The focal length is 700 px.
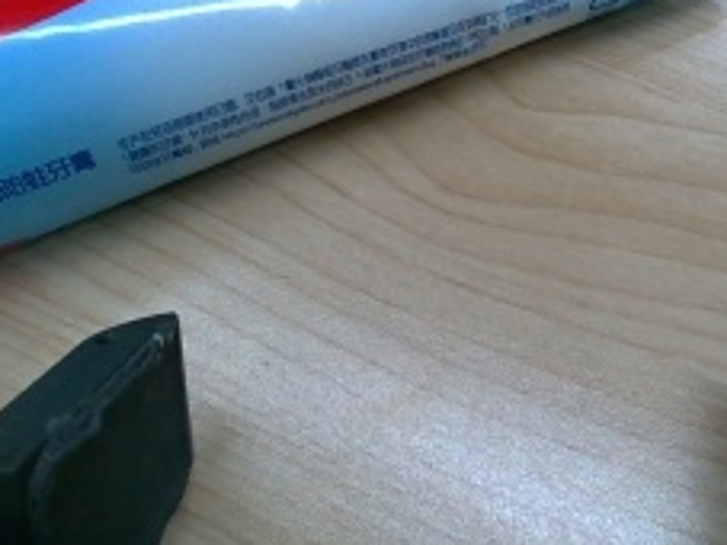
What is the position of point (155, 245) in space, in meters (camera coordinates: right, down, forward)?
(-0.036, -0.005, 0.124)

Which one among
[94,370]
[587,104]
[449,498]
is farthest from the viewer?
[587,104]

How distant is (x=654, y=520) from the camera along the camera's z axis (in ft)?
0.309

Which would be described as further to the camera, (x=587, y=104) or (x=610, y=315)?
(x=587, y=104)

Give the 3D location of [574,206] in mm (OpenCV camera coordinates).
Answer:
(38, -12, 122)

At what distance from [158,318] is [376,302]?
39mm

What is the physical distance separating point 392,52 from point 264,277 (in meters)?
0.044

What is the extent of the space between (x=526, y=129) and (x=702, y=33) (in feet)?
0.153

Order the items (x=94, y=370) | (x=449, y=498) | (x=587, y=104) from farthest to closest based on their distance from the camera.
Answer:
(x=587, y=104) > (x=449, y=498) > (x=94, y=370)

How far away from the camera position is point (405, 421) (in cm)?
10.5

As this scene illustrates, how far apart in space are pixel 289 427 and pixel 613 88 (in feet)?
0.296

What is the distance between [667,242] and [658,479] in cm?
4.2

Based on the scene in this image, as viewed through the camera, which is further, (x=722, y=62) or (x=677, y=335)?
(x=722, y=62)

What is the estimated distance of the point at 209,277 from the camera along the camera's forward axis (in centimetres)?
12.0

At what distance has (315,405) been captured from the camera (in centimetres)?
10.7

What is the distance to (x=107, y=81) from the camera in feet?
0.351

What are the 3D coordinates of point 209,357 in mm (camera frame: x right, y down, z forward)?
(-24, 14, 113)

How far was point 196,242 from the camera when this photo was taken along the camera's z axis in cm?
12.4

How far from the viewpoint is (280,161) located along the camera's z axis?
0.432ft

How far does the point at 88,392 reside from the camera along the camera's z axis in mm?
70

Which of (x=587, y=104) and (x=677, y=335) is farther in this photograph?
(x=587, y=104)

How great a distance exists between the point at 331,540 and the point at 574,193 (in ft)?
0.237

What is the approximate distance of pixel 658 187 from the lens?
0.123 metres
